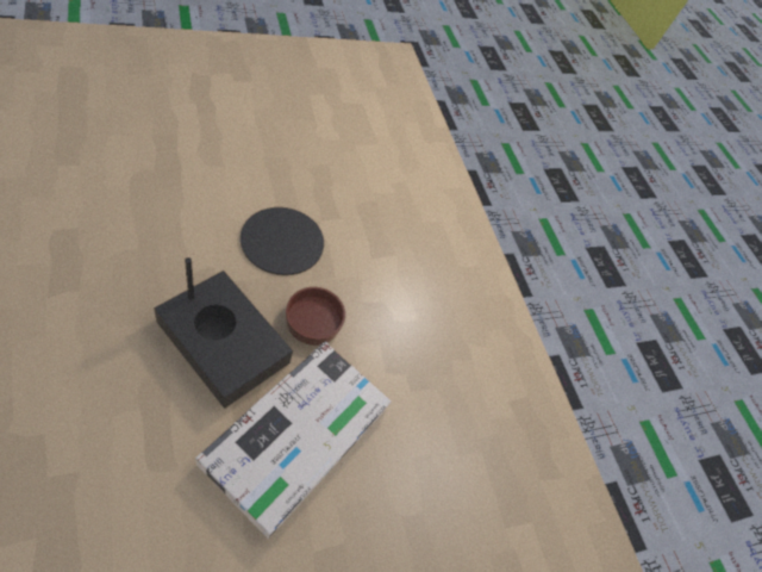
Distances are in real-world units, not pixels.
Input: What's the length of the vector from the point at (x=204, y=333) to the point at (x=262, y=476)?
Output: 14.7 centimetres
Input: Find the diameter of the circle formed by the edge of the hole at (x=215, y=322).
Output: 3.6 centimetres
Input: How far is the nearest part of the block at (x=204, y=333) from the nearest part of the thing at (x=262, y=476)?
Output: 1.1 centimetres
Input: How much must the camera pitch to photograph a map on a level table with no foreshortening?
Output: 36°
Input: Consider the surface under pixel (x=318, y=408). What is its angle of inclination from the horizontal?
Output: 0°
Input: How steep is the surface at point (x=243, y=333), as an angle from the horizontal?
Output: 0°
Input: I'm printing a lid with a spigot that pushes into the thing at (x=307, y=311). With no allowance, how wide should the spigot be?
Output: 5.4 centimetres
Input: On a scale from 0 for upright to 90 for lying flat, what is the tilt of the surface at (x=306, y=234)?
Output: 90°
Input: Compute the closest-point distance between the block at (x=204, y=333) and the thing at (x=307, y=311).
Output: 1.8 centimetres
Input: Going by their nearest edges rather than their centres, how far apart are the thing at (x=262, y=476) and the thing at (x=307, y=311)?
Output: 0.4 centimetres
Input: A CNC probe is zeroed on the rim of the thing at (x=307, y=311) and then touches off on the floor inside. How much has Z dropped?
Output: 1.3 centimetres
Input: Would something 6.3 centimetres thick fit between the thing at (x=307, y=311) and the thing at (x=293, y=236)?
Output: No
